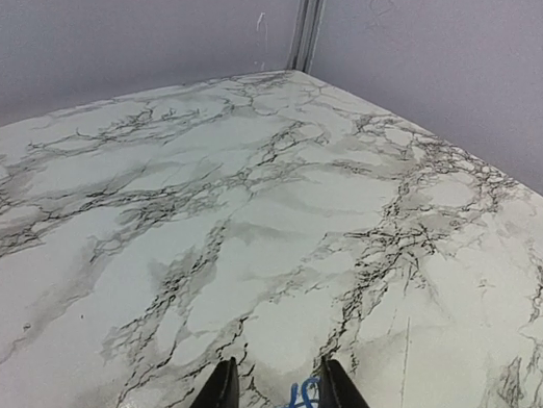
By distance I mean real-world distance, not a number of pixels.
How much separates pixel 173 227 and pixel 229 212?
0.04 meters

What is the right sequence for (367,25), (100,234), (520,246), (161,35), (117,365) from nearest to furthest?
(117,365), (100,234), (520,246), (161,35), (367,25)

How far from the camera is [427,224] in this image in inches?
11.17

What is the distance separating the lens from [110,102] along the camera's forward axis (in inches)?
15.31

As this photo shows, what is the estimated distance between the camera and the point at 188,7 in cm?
43.7

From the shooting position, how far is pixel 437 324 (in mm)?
198

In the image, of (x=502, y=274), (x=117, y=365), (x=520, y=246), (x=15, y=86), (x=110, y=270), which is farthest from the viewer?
(x=15, y=86)

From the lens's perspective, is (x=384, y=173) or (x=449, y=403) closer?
(x=449, y=403)

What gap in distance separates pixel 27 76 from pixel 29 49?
33 mm

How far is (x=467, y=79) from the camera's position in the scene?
0.45m

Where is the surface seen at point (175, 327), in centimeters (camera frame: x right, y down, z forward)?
(-5.1, 6.6, 17.5)

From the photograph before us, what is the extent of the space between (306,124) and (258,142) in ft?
0.27

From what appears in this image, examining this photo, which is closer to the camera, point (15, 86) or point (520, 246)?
point (520, 246)

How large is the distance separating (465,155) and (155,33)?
18.02 inches

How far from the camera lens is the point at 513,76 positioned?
1.296 feet

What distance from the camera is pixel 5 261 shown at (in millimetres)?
181

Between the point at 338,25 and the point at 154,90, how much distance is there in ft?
1.17

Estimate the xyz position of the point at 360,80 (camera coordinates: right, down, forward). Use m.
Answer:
(0.158, -0.219, 0.585)

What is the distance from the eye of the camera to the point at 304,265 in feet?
0.74

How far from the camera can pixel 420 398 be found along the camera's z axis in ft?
0.51

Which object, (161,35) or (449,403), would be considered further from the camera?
(161,35)

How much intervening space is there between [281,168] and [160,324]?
0.19 m

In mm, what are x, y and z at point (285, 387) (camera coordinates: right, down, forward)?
(7, 90, 156)
